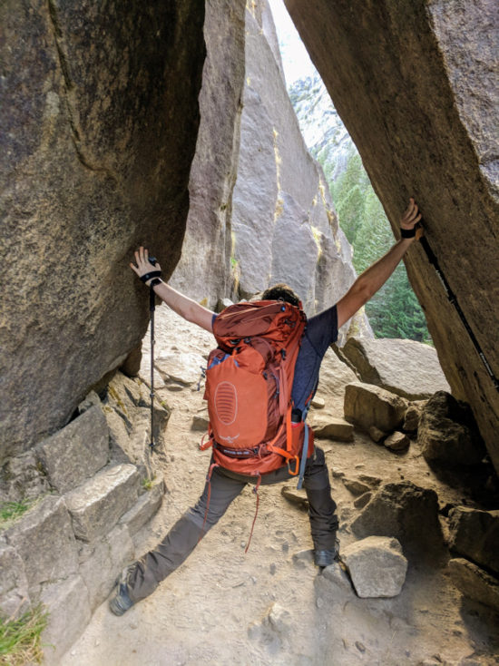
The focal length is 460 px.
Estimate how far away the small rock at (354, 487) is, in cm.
516.8
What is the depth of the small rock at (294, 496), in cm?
493.0
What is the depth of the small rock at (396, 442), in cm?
619.9
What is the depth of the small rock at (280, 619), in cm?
355.1
